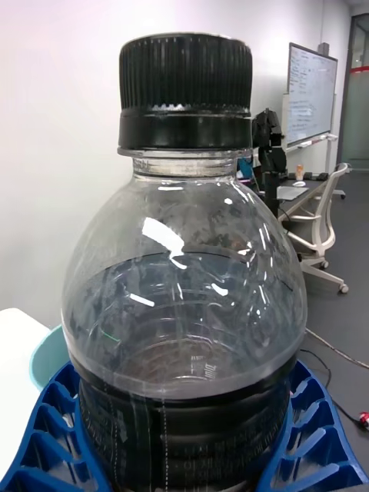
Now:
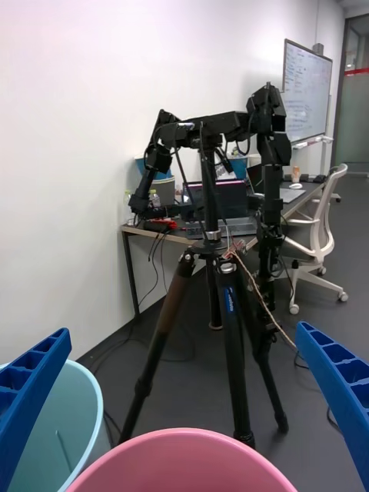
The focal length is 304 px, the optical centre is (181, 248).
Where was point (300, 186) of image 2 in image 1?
[304, 184]
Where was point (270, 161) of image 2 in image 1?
[269, 170]
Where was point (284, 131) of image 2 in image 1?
[280, 146]
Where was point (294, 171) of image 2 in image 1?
[298, 170]
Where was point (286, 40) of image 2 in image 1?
[290, 43]
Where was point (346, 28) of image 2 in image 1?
[352, 25]
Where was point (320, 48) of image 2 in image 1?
[326, 48]
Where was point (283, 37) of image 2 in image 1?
[288, 40]
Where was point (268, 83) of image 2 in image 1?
[267, 108]
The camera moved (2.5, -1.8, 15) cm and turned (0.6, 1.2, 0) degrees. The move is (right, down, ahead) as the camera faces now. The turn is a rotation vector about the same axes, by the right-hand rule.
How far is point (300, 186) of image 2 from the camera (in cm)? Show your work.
Match in image 1: (304, 184)
Lens distortion: small
Without the rotation = (304, 184) rotated by (-0.6, -1.2, 0) degrees = (296, 188)
Shift in x = 296 - 300 = -4 px, too small to triangulate
Depth: about 229.2 cm
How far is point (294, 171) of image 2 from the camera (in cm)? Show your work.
Match in image 1: (298, 170)
Lens distortion: small
Without the rotation = (298, 170) rotated by (-0.6, -1.2, 0) degrees = (290, 174)
Shift in x = 290 - 294 = -4 px, too small to triangulate
Depth: about 242.4 cm
